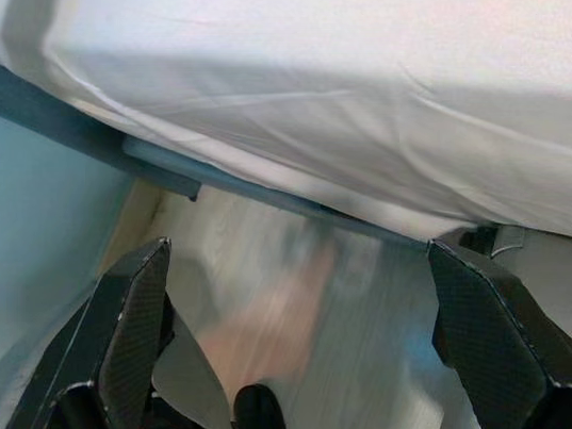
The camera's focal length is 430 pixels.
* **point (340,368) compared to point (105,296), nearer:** point (105,296)
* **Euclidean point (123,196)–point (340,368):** 45.6 centimetres
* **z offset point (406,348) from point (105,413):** 50.3 centimetres
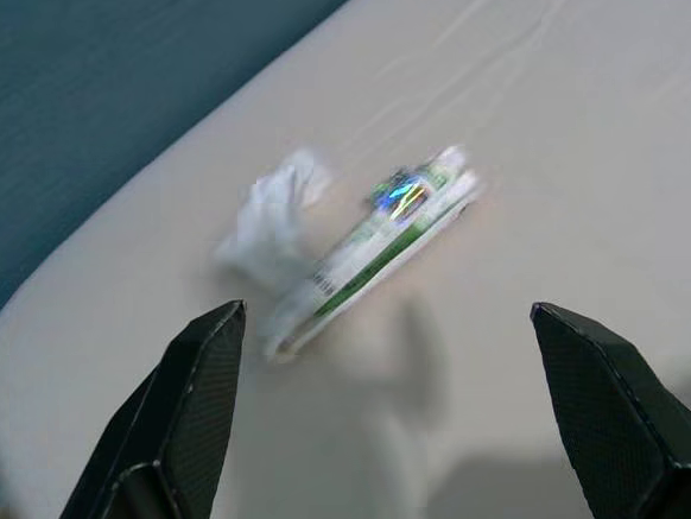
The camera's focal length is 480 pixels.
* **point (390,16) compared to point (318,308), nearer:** point (318,308)
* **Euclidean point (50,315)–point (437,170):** 23.7 centimetres
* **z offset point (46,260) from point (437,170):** 4.5 centimetres
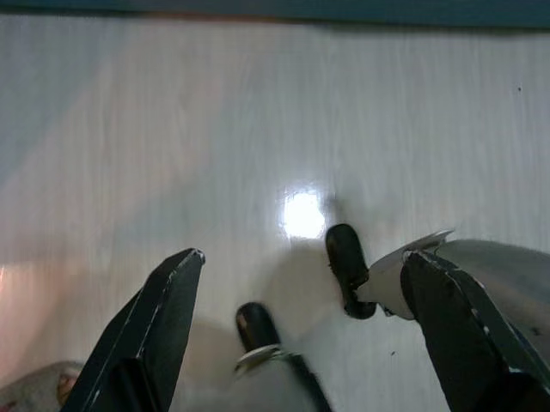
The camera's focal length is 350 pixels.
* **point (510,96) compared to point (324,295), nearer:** point (324,295)
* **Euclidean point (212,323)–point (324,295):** 21.9 centimetres
